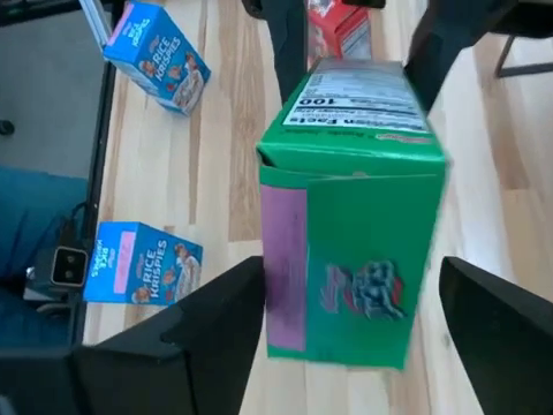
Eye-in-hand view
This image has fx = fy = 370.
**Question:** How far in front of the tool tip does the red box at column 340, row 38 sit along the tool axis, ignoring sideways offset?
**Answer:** 303 mm

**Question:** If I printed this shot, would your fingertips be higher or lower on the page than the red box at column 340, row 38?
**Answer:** lower

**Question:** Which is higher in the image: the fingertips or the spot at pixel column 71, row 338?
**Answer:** the fingertips

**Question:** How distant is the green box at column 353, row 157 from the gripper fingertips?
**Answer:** 42 mm

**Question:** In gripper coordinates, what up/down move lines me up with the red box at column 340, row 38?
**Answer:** up: 85 mm

